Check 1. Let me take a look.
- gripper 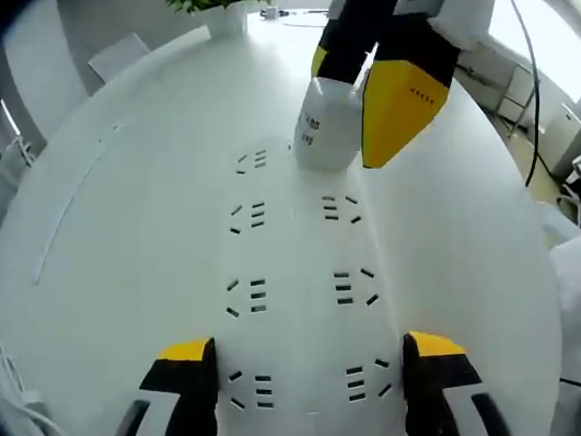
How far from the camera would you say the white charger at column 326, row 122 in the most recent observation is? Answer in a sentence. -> Along the camera's viewing axis, the white charger at column 326, row 122 in the most recent observation is 11.2 centimeters out.
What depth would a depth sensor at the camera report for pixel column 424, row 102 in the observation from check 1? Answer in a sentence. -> From the lens, pixel column 424, row 102 in the observation from check 1 is about 6.6 centimeters away.
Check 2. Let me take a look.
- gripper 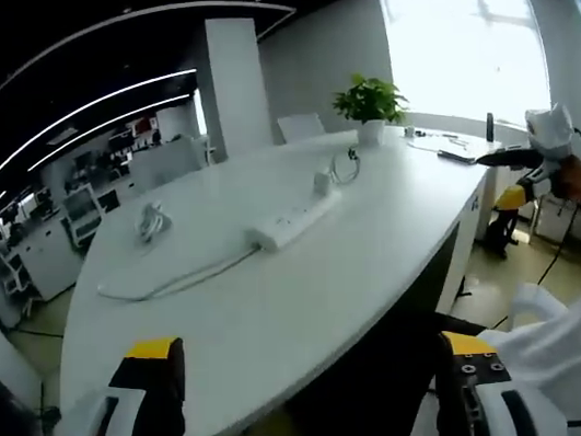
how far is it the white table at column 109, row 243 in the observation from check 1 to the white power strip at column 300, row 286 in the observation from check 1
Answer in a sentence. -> distance from the white table at column 109, row 243 in the observation from check 1 to the white power strip at column 300, row 286 in the observation from check 1 is roughly 18.1 centimeters
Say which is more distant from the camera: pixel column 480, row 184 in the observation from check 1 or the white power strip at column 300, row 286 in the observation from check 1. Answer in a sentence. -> Given pixel column 480, row 184 in the observation from check 1 and the white power strip at column 300, row 286 in the observation from check 1, the farther one from the lens is pixel column 480, row 184 in the observation from check 1.
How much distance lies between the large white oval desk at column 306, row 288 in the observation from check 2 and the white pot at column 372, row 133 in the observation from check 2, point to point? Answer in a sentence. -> The distance separating the large white oval desk at column 306, row 288 in the observation from check 2 and the white pot at column 372, row 133 in the observation from check 2 is roughly 95.7 centimeters.
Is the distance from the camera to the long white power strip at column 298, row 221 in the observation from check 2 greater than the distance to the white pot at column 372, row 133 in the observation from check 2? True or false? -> False
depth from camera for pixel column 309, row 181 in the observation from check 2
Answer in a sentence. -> The estimated depth of pixel column 309, row 181 in the observation from check 2 from the camera is 64.2 centimeters.
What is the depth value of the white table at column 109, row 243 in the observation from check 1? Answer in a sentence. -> The camera depth at the white table at column 109, row 243 in the observation from check 1 is 16.1 centimeters.
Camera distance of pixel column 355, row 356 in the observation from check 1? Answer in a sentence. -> Along the camera's viewing axis, pixel column 355, row 356 in the observation from check 1 is 8.2 centimeters out.
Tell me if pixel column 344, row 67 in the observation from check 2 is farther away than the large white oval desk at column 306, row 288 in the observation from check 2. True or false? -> True
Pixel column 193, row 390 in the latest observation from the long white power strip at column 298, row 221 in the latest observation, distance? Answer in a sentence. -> The distance from pixel column 193, row 390 in the latest observation to the long white power strip at column 298, row 221 in the latest observation is 29.5 centimeters.
